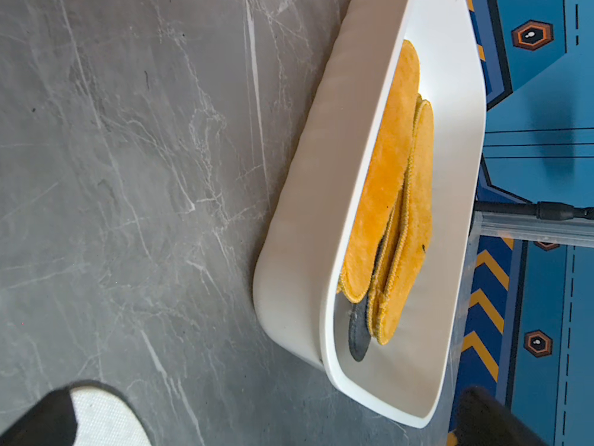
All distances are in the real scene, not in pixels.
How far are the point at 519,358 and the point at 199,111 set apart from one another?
0.776m

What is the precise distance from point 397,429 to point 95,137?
482mm

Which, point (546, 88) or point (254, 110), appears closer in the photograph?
point (254, 110)

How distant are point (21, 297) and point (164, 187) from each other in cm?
7.9

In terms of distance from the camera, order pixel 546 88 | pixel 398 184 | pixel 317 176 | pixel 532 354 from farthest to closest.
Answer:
pixel 532 354 > pixel 546 88 > pixel 398 184 > pixel 317 176

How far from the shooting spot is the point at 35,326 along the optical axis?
0.531 feet

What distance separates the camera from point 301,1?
0.289 m

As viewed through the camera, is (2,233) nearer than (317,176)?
Yes

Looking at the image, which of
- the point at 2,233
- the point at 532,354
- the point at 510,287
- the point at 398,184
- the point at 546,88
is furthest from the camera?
the point at 510,287

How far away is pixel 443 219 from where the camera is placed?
0.448 m

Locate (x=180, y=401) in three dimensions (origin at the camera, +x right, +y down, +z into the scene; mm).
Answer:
(-67, 93, 230)

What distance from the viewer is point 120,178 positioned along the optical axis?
0.185m

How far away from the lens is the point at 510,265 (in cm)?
84.7

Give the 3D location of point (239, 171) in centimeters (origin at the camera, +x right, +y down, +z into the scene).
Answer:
(-3.8, -3.1, 25.2)

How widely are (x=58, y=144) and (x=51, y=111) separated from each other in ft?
0.043

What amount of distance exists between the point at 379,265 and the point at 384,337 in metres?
0.058

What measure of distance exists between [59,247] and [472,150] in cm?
43.2

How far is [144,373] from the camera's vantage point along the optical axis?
208mm

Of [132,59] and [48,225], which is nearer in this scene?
[48,225]

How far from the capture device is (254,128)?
0.852ft

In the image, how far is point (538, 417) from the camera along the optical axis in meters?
0.734

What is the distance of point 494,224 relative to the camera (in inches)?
33.53

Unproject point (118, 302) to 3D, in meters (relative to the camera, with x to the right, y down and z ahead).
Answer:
(-0.088, 0.036, 0.192)
